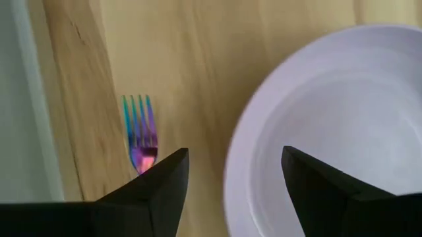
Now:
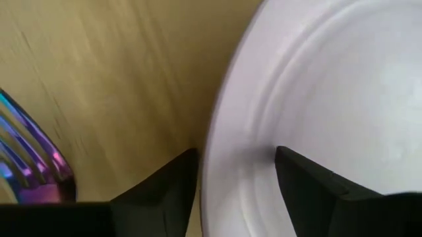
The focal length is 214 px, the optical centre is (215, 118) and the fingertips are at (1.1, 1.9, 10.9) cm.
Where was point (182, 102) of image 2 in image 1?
[218, 102]
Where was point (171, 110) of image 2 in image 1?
[211, 105]
